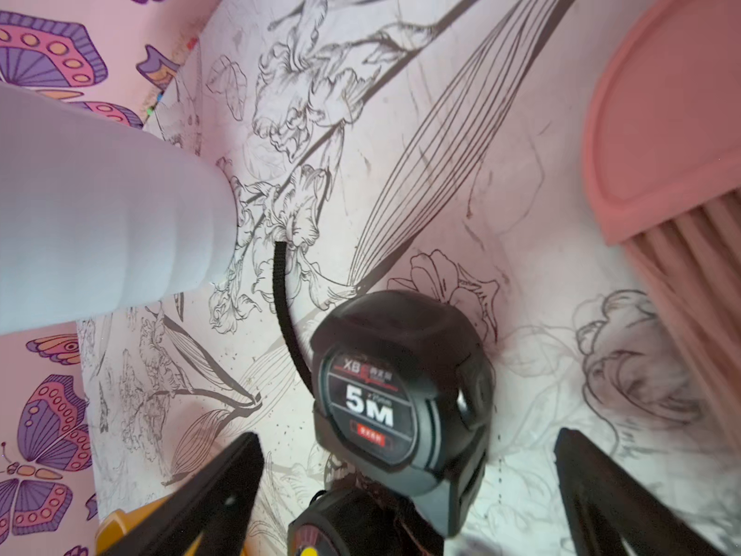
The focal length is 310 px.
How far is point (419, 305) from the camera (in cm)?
11.1
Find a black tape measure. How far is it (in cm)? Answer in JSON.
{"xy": [399, 383], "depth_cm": 9.9}
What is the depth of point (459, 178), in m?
0.130
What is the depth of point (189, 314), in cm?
29.6
